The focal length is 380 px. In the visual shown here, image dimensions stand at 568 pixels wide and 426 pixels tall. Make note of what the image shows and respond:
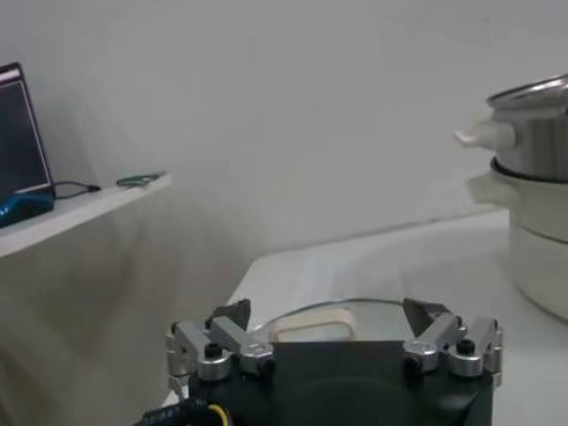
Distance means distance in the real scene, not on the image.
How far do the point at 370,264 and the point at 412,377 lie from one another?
1.567 feet

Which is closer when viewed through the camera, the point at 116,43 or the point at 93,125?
the point at 116,43

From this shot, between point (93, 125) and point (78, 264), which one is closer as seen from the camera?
point (93, 125)

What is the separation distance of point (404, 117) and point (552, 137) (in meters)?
0.395

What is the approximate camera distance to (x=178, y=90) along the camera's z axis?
755mm

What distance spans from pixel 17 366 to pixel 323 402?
1.227 m

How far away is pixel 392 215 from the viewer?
2.417 feet

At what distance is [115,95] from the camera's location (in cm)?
78.6

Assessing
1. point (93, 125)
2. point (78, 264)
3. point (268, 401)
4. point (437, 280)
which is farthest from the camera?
point (78, 264)

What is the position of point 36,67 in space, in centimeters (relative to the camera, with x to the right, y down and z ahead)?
(-50.3, -29.5, 80.4)

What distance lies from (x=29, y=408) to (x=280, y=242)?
913 millimetres

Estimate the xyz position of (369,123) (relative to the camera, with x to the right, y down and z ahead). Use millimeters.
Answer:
(158, -164, 696)

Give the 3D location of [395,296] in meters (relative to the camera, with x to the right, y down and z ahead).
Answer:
(0.147, 0.111, 0.495)

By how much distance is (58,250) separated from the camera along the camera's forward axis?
92.2cm

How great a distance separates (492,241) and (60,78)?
86.9 centimetres

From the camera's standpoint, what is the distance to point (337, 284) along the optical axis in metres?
0.580

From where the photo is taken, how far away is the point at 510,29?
0.604 metres

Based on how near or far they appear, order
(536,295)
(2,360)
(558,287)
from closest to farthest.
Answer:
(558,287) < (536,295) < (2,360)

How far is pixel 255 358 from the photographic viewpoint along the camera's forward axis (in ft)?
0.529

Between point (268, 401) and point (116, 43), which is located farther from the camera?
point (116, 43)

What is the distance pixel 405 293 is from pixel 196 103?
52.7 cm

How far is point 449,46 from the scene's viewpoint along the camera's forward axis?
0.631 m

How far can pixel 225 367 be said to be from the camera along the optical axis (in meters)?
0.163
